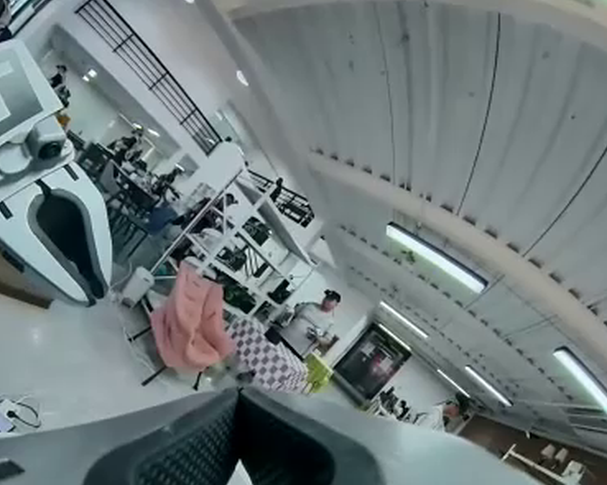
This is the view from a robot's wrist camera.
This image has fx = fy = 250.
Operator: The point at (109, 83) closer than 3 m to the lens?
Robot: No
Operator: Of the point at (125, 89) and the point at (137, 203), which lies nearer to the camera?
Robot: The closer one is the point at (137, 203).
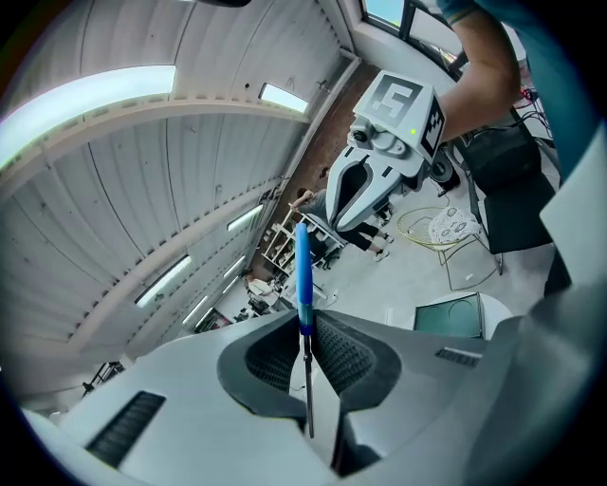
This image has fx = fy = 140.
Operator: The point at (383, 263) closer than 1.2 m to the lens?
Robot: No
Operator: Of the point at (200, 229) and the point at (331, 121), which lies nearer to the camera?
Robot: The closer one is the point at (200, 229).
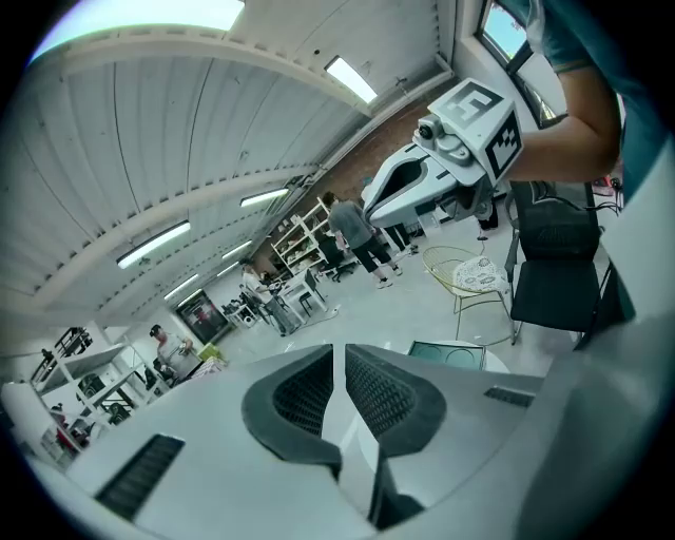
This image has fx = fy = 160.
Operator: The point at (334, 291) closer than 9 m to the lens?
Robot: Yes
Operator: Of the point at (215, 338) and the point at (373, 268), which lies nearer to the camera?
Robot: The closer one is the point at (373, 268).
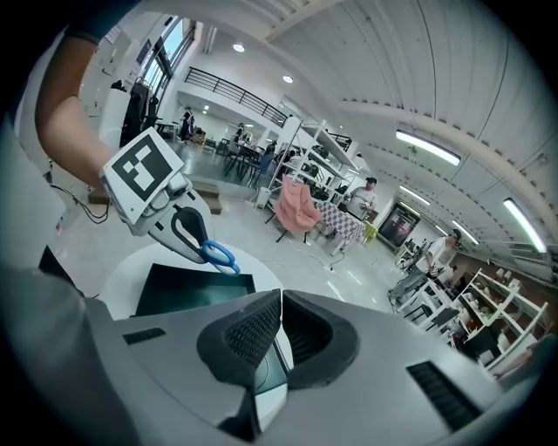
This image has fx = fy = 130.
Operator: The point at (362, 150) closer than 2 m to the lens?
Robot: No
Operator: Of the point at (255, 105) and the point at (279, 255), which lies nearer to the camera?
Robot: The closer one is the point at (279, 255).
